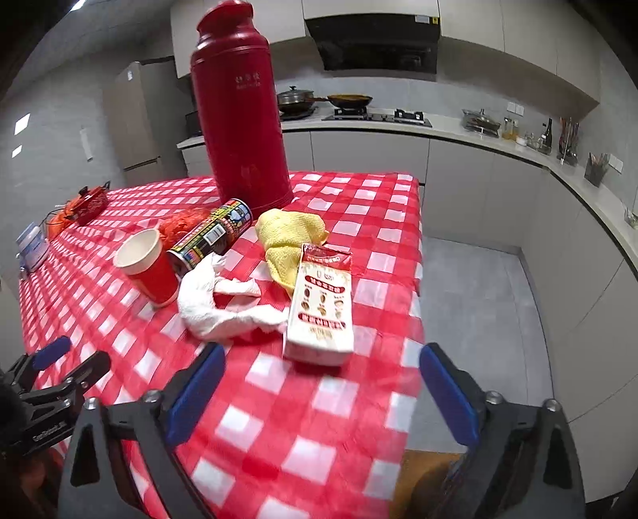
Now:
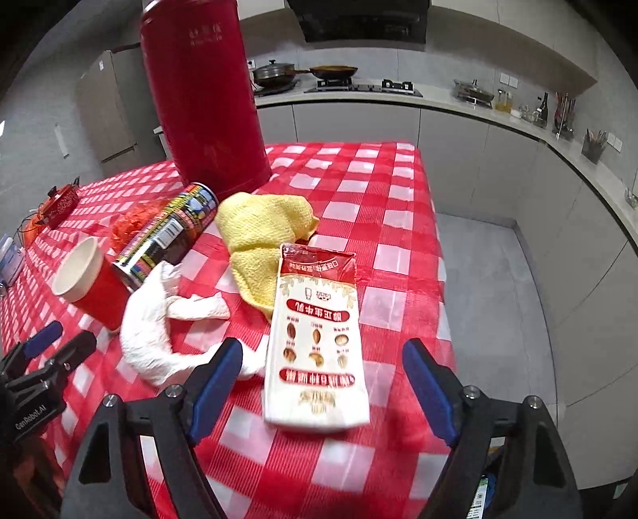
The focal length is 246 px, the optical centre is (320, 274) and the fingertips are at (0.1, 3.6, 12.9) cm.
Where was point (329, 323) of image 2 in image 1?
[331, 293]
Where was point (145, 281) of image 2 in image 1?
[197, 265]
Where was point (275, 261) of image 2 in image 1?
[297, 256]
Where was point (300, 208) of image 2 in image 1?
[316, 223]
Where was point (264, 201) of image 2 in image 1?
[291, 215]
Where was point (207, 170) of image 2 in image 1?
[243, 189]
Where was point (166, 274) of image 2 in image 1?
[215, 261]
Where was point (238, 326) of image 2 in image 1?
[267, 301]
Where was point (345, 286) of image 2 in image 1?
[343, 272]
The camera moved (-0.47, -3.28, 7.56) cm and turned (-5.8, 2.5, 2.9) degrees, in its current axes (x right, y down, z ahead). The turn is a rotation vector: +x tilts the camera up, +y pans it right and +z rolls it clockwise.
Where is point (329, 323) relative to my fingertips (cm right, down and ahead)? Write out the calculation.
In image 1: (331, 293)
Lens distortion: small
Without the rotation = (331, 293) rotated by (5.8, -2.5, -2.9) degrees = (321, 268)
Parallax in y = 268 - 323 = -55 px
Pixels from centre = 268 - 274 = -6 px
Depth = (focal length * move down - pixels from centre * move ahead) / parallax = (246 * (-3.28) - (-6) * 7.56) / (-55) = (-806.88 - (-45.36)) / (-55) = -761.52 / (-55) = 13.8 cm
Right of the camera = (x - centre x) * depth / focal length = (329 - 320) * 13.8 / 246 = 0.5 cm
Down from the camera = (y - centre y) * depth / focal length = (323 - 274) * 13.8 / 246 = 2.7 cm
Offset = (right, down, depth) - fingertips = (0.5, 2.7, 13.8) - (0.1, 3.6, 12.9) = (0.4, -0.9, 0.9) cm
Between the fingers? maybe
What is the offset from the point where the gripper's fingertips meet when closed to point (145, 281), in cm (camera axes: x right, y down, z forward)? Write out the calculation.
In image 1: (197, 265)
Lens distortion: too large to triangulate
Depth by eye: about 16.0 cm
Right of the camera: about -14.0 cm
Down from the camera: about 0.5 cm
Offset = (right, down, depth) - fingertips = (-14.0, 0.5, 16.0) - (0.1, 3.6, 12.9) = (-14.1, -3.1, 3.1) cm
Between the fingers? no
